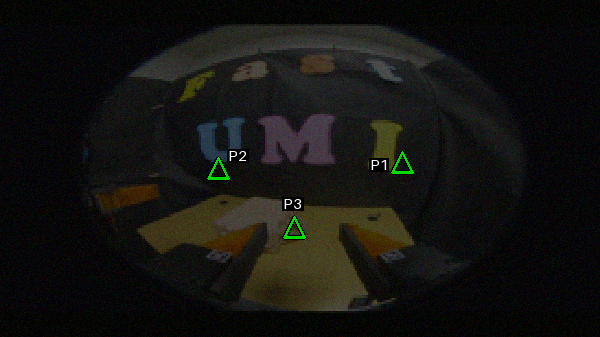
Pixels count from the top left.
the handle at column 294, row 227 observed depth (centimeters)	52.8
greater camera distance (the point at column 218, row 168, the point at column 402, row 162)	point at column 218, row 168
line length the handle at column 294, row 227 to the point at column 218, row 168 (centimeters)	56.9
